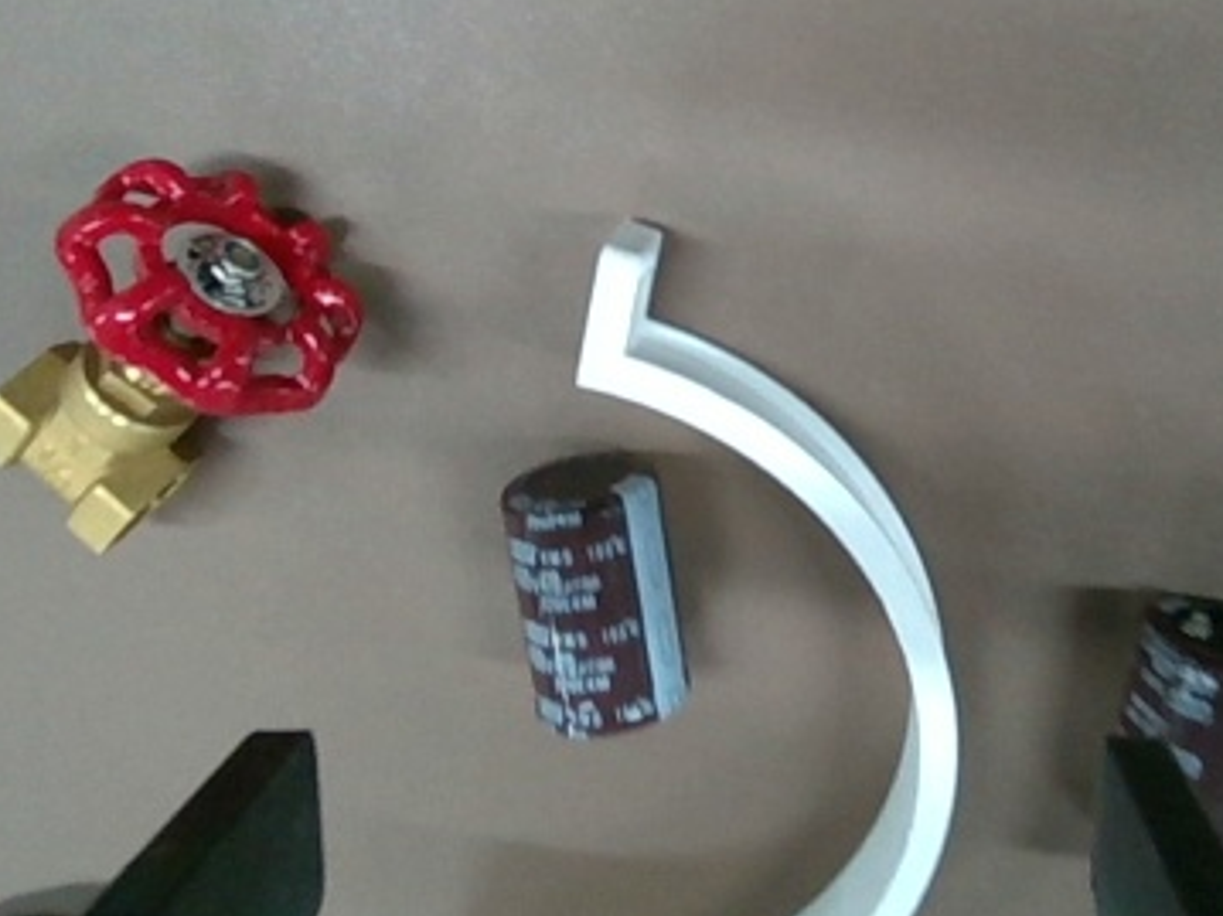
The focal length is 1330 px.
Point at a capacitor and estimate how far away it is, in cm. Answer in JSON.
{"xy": [587, 529], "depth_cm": 23.5}
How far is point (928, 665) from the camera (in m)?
0.24
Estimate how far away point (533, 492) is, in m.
0.24
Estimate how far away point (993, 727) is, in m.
0.27
